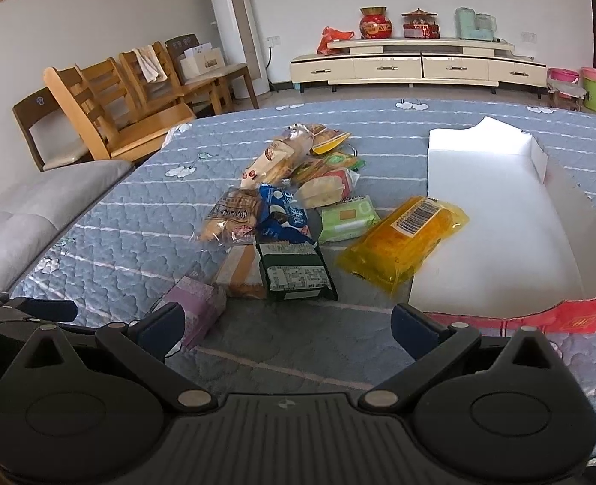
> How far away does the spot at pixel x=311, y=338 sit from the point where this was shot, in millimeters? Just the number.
206
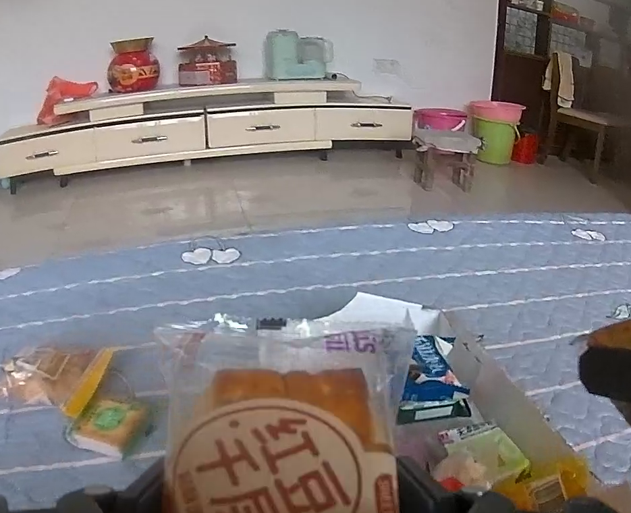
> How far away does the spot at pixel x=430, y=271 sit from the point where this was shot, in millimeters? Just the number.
557
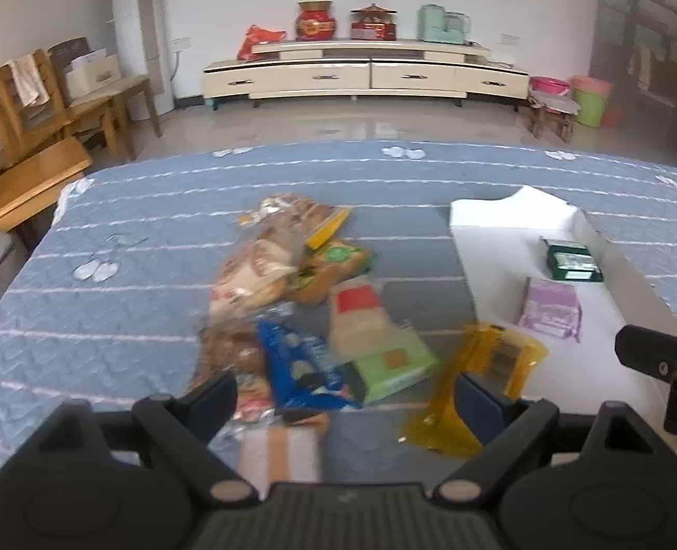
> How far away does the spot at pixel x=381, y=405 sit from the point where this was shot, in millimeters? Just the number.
251
